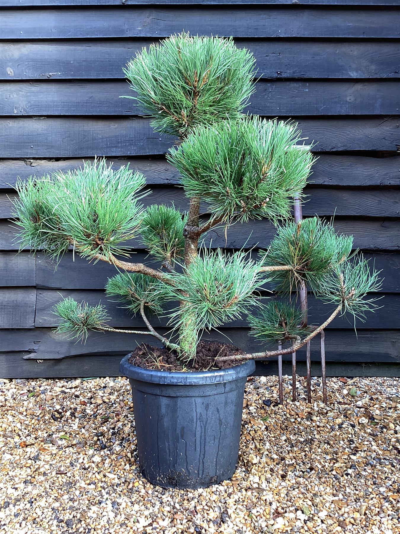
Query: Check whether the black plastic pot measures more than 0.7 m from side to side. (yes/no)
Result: No
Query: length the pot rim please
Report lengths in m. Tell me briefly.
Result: Best guess, 0.44 m.
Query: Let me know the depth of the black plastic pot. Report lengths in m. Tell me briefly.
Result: 2.04 m or so.
